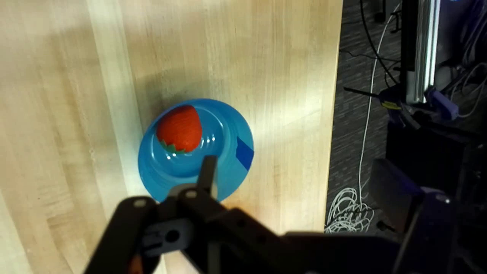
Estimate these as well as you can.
How wide do my fingers need to spread to hold the strawberry at x=179, y=128? Give it in inches. No need to be exact.
Looks like 2 in.
What depth does the camera see the strawberry at x=179, y=128 at? Give it in inches. No need to be exact.
Close to 11 in.
